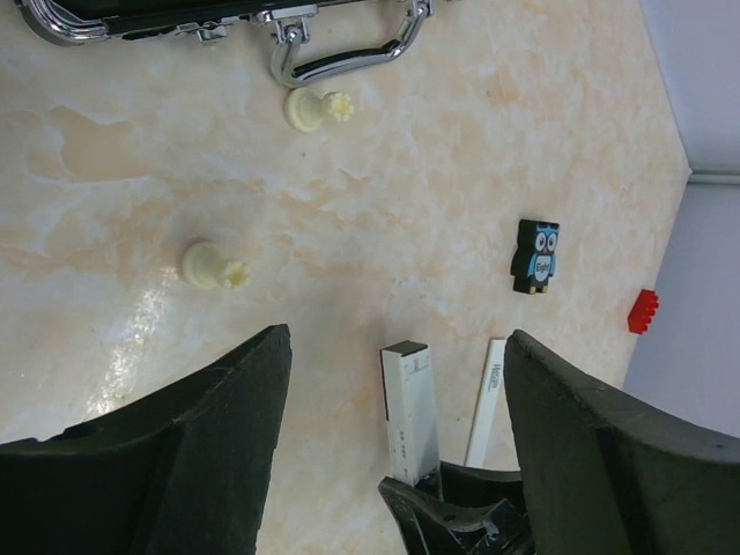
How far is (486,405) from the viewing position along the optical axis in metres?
0.478

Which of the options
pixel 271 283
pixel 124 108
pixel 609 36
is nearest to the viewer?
pixel 124 108

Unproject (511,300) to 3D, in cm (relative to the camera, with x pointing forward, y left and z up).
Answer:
(48.1, -13.8, -2.2)

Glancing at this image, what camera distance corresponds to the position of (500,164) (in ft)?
1.407

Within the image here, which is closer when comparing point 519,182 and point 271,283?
point 271,283

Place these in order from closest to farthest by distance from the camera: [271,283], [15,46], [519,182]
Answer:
[15,46] < [271,283] < [519,182]

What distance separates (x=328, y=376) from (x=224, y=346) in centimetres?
8.2

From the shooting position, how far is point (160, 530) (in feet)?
0.233

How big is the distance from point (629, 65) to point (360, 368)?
50.0cm

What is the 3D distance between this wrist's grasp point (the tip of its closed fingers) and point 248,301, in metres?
0.155

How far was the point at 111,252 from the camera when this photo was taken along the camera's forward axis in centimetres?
23.1

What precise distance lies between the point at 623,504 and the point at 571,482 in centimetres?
2.2

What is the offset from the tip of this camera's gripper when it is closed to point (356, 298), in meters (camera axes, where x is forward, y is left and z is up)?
(0.191, 0.016, 0.005)

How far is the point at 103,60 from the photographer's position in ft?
0.707

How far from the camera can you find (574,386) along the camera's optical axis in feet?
0.317

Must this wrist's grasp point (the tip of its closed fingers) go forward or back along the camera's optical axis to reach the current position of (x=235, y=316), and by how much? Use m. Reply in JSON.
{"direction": "forward", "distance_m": 0.131}

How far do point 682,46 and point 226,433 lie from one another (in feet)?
2.493

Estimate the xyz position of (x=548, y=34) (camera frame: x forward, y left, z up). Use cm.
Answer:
(44.7, -16.3, 22.3)

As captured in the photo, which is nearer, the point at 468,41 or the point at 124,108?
the point at 124,108

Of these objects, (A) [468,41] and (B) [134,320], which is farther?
(A) [468,41]

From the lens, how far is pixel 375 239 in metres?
0.342

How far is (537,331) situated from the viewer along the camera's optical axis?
0.528 metres

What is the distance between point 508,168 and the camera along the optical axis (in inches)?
17.22

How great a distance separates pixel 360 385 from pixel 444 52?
247mm

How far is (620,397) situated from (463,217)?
322 mm

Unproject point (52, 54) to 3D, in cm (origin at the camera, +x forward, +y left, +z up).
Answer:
(20.3, 12.6, 8.9)

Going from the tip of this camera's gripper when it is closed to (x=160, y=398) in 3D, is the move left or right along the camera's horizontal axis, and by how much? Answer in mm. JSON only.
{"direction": "left", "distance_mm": 46}
